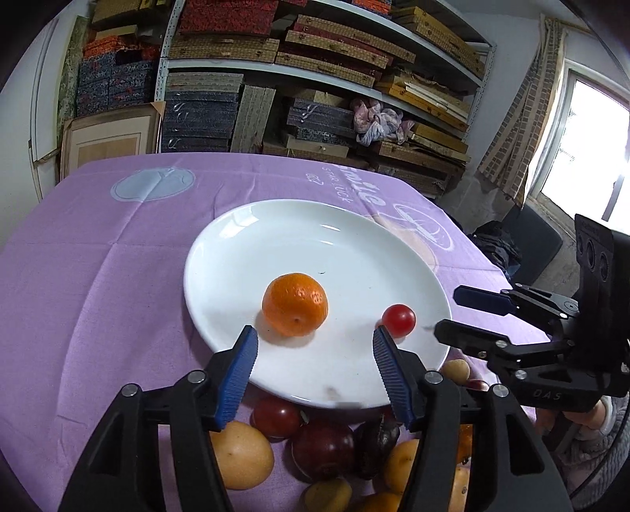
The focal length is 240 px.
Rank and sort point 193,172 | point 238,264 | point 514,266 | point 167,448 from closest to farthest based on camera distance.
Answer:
point 167,448 → point 238,264 → point 193,172 → point 514,266

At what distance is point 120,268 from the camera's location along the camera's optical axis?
0.626 feet

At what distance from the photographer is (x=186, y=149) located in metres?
1.040

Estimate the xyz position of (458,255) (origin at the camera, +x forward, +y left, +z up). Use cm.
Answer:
(40.7, -27.4, 2.2)

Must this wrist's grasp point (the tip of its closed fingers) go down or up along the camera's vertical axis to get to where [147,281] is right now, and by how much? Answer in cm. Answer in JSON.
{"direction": "up", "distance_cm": 2.1}

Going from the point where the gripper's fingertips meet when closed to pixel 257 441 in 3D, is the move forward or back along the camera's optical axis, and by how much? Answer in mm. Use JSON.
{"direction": "back", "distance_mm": 26}

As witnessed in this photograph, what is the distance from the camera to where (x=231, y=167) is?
44.7cm

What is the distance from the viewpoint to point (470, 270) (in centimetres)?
37.7

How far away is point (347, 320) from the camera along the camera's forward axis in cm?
21.5

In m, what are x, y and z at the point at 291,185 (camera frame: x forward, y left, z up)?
(0.431, 0.047, 0.152)

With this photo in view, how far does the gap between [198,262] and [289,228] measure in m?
0.128

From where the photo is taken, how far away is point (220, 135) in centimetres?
105.2

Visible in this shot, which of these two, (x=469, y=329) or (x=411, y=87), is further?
(x=411, y=87)

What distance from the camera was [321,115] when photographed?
1.098 m

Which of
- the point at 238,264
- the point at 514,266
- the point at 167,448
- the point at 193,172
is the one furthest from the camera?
the point at 514,266

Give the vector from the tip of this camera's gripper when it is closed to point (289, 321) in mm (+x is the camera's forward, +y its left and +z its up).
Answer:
(35, 19, -3)

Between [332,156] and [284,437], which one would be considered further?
[332,156]

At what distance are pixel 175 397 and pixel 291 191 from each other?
395 mm

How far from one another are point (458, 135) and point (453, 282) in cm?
156.0

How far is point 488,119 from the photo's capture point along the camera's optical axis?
1.131m

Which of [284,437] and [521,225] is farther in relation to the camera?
[521,225]

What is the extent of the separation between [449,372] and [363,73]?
4.458 ft

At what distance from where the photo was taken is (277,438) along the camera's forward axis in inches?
5.08

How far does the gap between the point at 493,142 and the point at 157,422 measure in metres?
1.838

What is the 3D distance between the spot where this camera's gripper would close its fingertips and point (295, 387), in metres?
0.041

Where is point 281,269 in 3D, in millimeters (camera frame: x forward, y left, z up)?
(244, 35, -3)

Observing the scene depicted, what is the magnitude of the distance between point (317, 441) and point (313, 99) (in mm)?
1342
